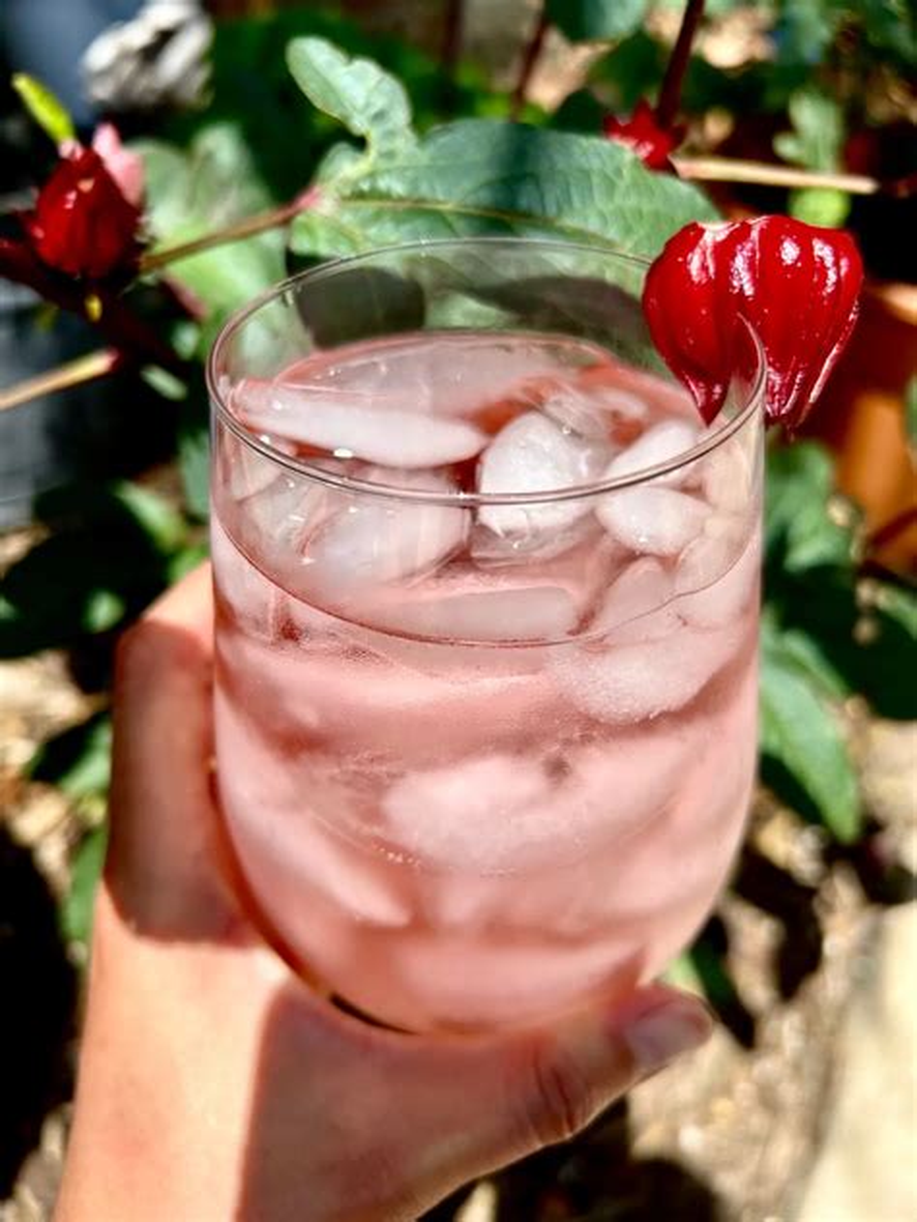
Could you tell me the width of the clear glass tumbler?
~84 millimeters

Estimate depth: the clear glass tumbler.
~295 millimeters

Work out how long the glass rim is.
~82 millimeters

